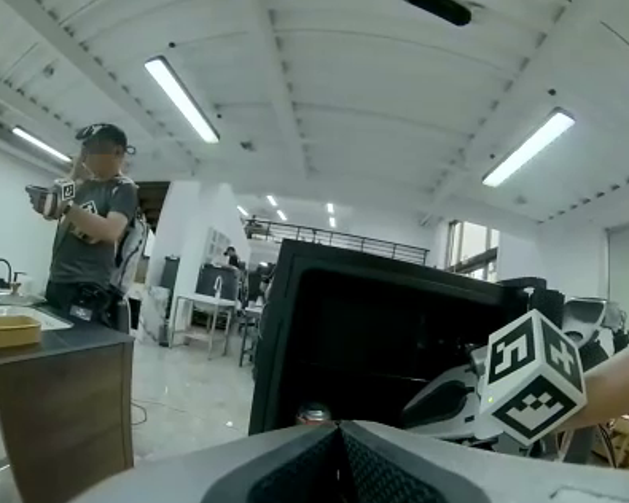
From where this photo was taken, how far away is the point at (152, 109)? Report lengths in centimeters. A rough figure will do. 269 cm
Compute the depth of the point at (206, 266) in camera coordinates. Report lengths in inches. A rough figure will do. 148 in
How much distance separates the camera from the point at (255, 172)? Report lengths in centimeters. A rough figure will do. 380 cm
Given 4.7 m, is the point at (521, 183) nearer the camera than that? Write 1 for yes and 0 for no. 1
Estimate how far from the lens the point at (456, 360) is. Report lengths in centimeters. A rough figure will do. 34 cm
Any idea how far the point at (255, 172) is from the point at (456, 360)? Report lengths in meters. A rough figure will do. 3.92 m
